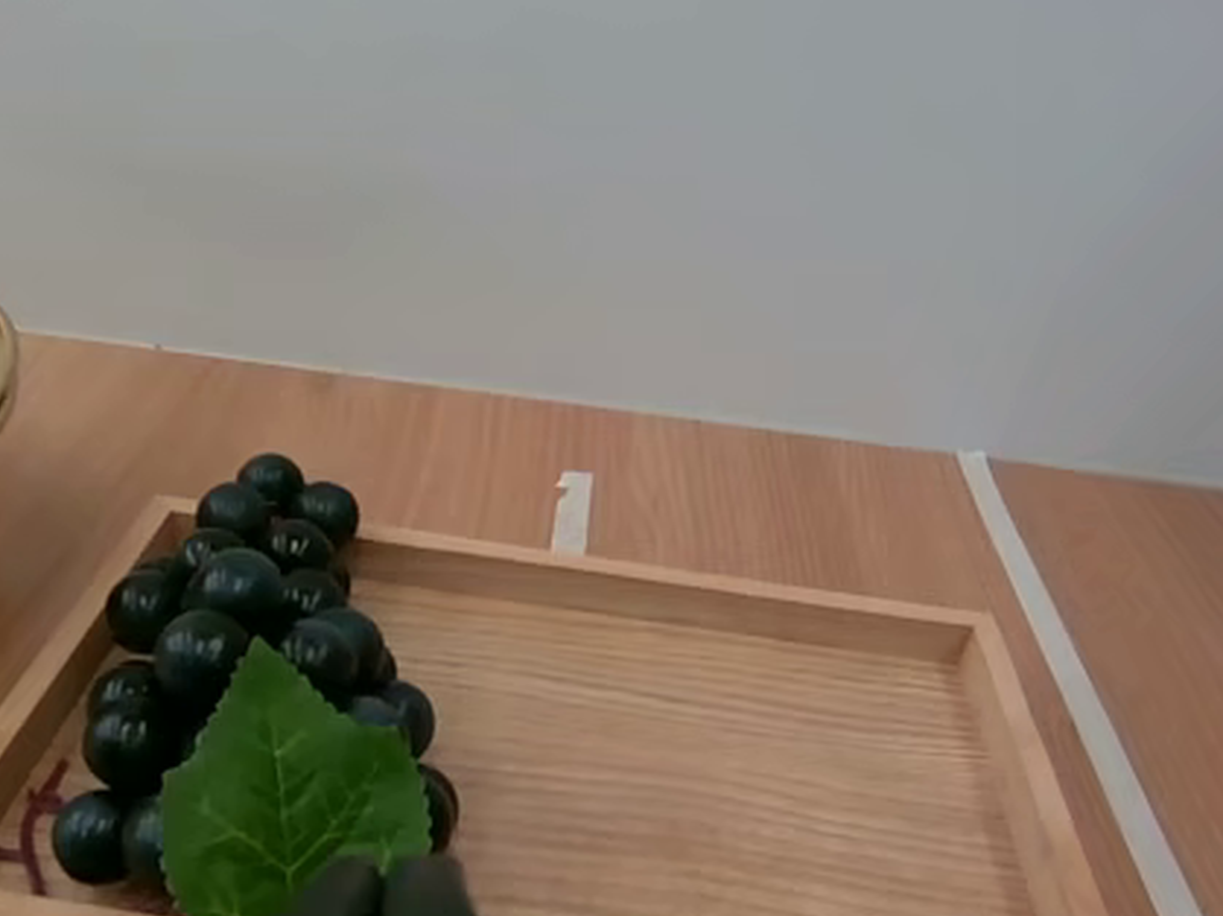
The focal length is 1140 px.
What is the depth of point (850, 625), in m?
0.342
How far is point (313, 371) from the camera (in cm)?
48.7
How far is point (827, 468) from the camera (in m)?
0.461
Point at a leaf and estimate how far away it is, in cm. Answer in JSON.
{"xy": [290, 789], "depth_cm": 22.1}
